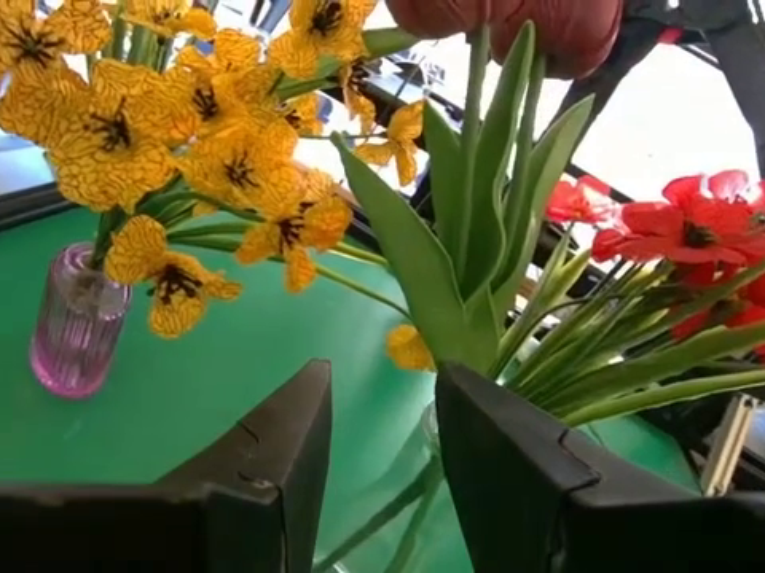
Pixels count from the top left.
Q: If a person looks straight into the lens, is the dark red bud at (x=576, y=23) on their right side relative to the long leaf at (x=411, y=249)?
A: no
Q: Suppose a bug flipped the camera feed horizontally. Would the dark red bud then show up to the left or right of the long leaf?
A: left
